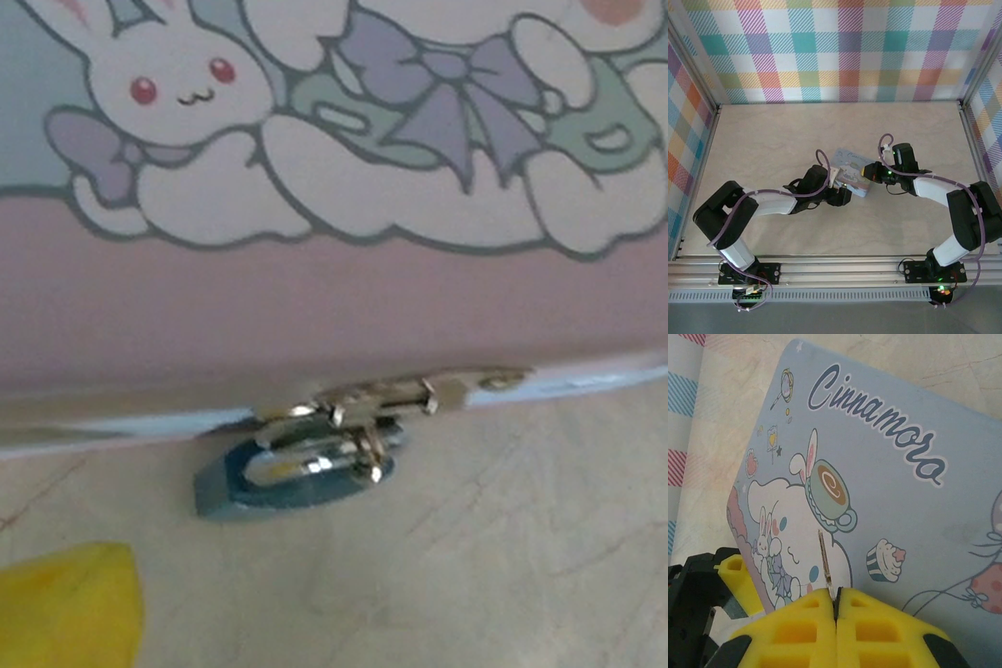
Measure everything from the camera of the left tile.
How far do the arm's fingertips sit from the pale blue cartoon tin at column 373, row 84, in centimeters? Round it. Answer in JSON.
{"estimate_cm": 6}
